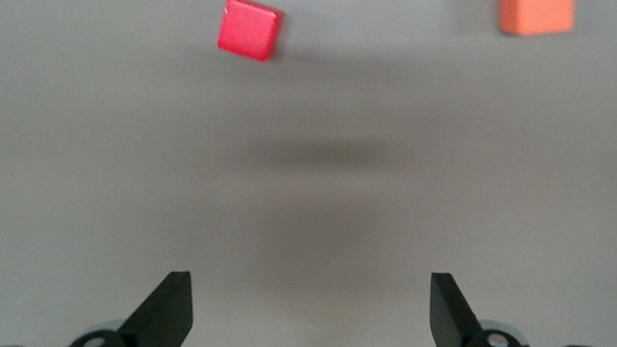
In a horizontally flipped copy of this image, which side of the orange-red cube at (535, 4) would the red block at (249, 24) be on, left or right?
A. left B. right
B.
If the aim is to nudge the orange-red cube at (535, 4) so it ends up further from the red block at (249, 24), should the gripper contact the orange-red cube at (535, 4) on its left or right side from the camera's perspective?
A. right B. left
B.
